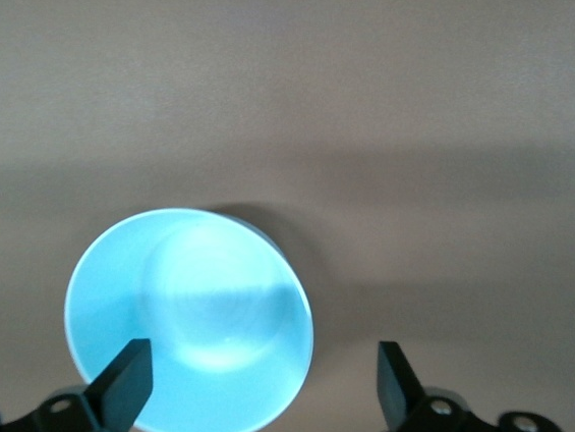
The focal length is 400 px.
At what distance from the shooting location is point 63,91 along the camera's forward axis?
21.2cm

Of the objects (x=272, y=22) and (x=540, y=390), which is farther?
(x=540, y=390)

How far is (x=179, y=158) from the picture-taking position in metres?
0.21

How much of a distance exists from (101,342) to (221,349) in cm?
6.4

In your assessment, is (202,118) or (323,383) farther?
(323,383)

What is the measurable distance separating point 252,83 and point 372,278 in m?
0.12

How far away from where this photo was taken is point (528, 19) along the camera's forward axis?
18.5 cm

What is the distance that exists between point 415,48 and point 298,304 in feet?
0.46

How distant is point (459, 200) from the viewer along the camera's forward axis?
206 millimetres

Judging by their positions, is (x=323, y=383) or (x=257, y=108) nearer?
(x=257, y=108)

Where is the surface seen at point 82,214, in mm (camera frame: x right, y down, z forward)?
(-117, -1, 226)

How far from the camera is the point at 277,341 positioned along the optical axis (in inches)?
8.62

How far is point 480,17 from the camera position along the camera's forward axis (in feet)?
0.61

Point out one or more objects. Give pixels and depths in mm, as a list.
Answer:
- blue bowl (187,322): 227 mm

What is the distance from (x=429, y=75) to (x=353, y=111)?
4.2cm

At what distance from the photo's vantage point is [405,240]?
213 mm

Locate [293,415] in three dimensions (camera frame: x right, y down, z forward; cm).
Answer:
(0.4, 12.2, 24.2)

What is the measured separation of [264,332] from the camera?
8.78 inches
